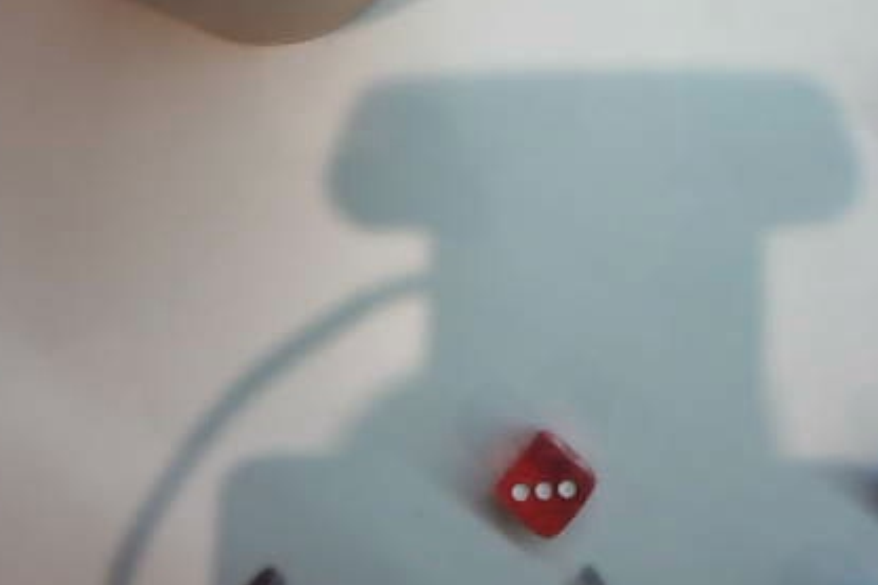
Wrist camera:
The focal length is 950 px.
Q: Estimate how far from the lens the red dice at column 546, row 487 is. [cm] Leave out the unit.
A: 14.7
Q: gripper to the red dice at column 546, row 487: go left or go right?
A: right
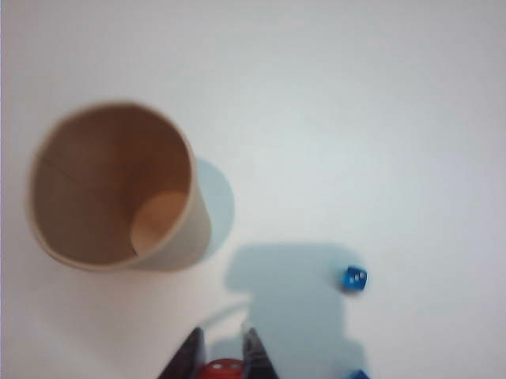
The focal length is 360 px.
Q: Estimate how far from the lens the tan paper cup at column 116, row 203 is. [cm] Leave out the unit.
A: 22.4
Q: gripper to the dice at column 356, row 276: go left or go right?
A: right
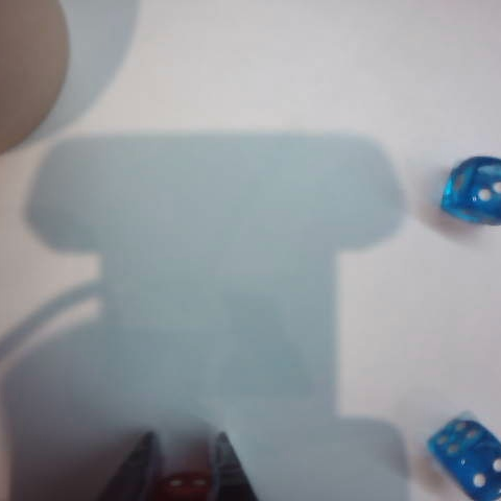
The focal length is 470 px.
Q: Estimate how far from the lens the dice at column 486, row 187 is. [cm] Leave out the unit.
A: 10.0
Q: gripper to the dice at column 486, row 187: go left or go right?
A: right
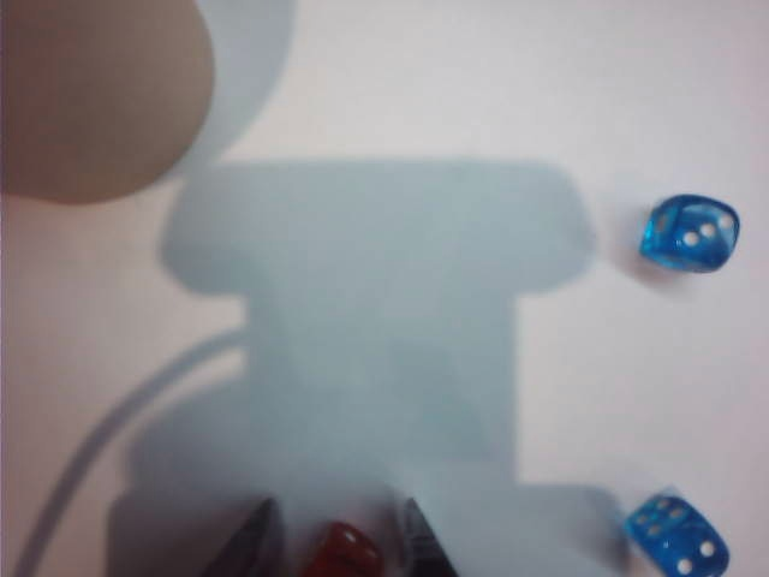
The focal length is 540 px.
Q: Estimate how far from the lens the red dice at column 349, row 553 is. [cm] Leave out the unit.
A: 10.1
